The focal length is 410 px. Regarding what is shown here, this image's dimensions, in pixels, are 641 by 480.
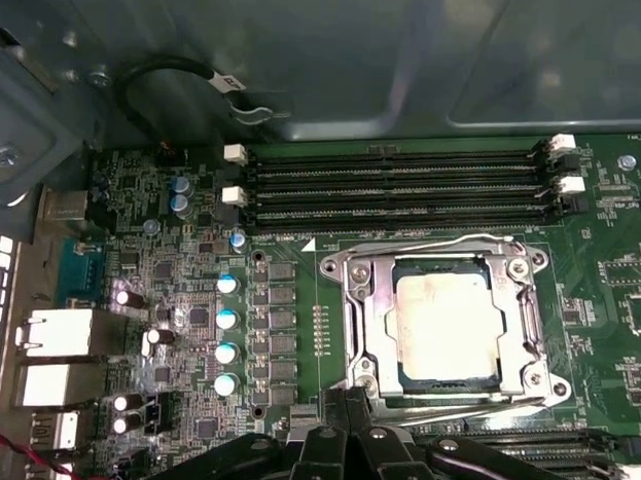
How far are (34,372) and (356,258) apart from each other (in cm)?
13.2

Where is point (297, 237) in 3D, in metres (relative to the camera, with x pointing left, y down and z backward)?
(0.010, -0.001, -0.188)

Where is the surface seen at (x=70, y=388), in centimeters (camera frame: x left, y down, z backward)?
(9.1, 5.4, -14.7)

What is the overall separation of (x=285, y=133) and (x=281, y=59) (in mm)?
50

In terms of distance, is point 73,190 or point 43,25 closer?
point 43,25

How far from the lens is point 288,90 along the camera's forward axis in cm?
17.0

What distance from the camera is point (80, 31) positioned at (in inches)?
5.10

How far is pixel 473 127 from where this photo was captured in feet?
0.644

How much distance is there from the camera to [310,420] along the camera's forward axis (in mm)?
167

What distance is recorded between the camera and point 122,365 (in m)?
0.173

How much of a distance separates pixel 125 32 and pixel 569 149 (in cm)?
18.5

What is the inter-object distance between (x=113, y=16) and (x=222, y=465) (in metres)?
0.134

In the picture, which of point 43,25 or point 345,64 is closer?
point 43,25

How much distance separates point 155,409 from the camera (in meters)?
0.162

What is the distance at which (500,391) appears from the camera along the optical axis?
164 millimetres

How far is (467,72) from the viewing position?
160mm

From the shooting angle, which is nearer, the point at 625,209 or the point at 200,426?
the point at 200,426
